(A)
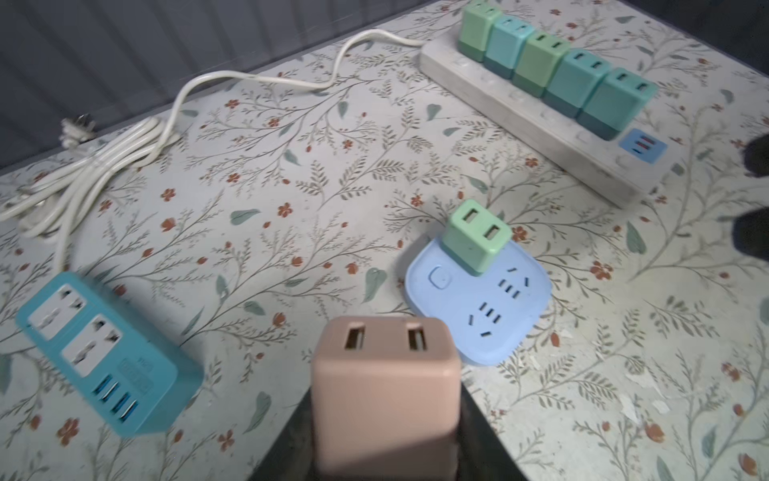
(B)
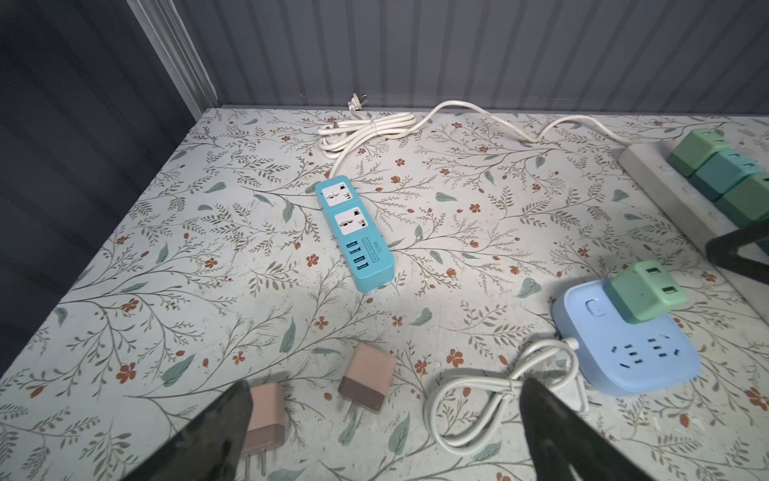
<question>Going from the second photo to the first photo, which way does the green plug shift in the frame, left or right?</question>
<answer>left</answer>
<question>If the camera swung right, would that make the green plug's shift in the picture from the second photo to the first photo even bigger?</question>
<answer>yes</answer>
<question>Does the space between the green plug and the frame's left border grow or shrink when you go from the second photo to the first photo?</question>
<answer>shrink</answer>
